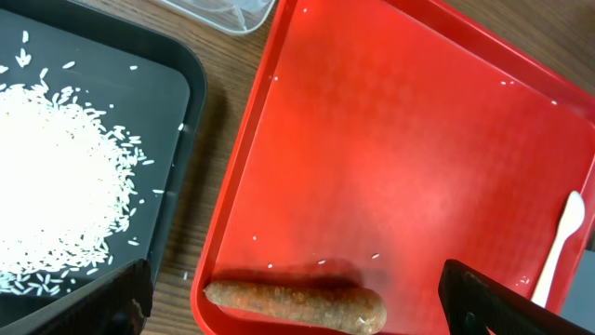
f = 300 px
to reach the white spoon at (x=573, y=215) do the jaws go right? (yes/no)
yes

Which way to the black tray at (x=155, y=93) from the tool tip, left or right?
Left!

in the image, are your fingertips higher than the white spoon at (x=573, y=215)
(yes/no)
No.

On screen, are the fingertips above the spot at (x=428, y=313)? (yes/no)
Yes.

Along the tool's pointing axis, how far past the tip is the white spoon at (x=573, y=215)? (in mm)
206 millimetres in the pointing direction.

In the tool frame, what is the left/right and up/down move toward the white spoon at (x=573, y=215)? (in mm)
Move the gripper 307 millimetres right and 121 millimetres down.

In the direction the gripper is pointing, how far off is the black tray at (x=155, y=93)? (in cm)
Close to 12.4 centimetres.

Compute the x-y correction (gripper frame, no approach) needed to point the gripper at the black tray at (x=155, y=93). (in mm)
To center the black tray at (x=155, y=93) on the tool axis, the gripper moves 91 millimetres left and 30 millimetres up.

